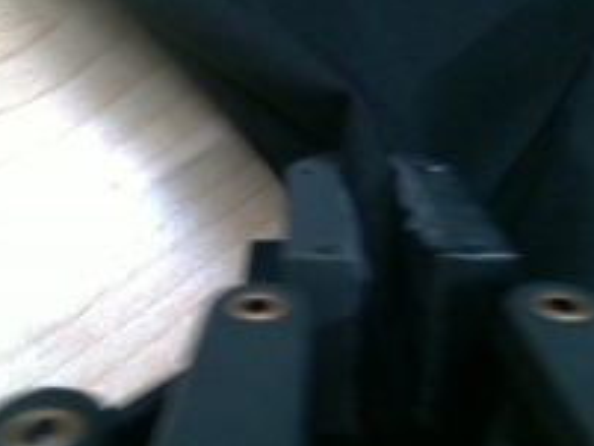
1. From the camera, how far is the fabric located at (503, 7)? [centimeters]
The depth is 16.3 centimeters.
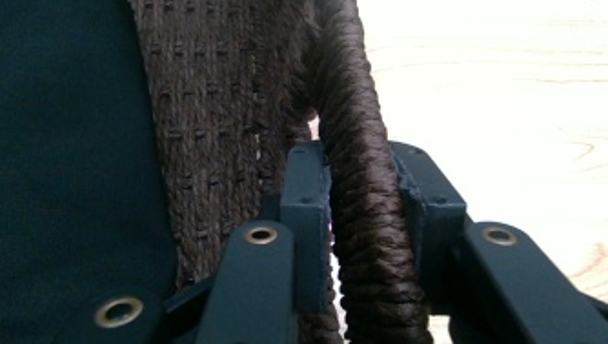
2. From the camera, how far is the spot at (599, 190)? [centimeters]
The depth is 23.4 centimeters.
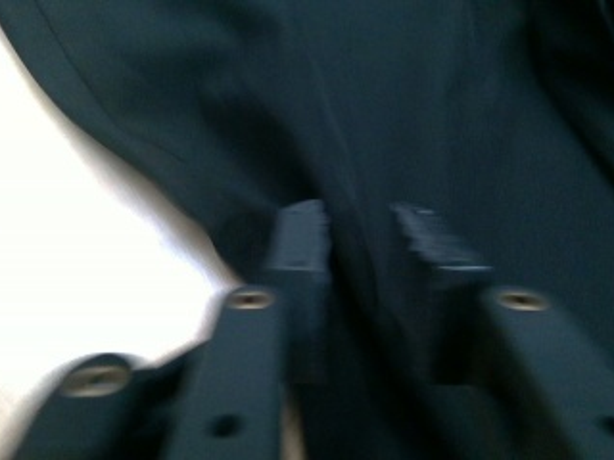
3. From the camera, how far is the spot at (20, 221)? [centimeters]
The depth is 12.0 centimeters.
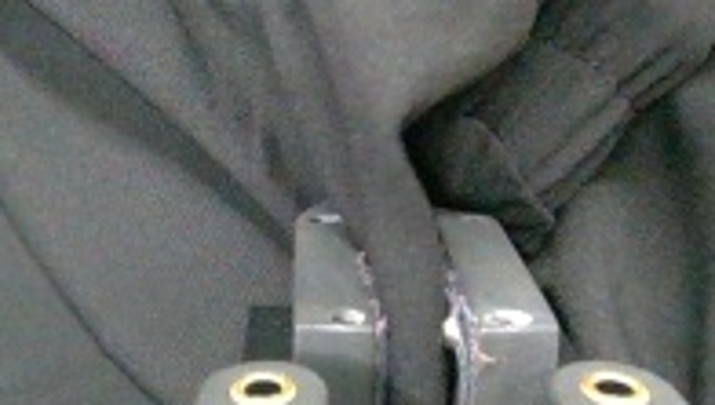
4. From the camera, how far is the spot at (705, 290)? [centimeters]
The depth is 9.7 centimeters.
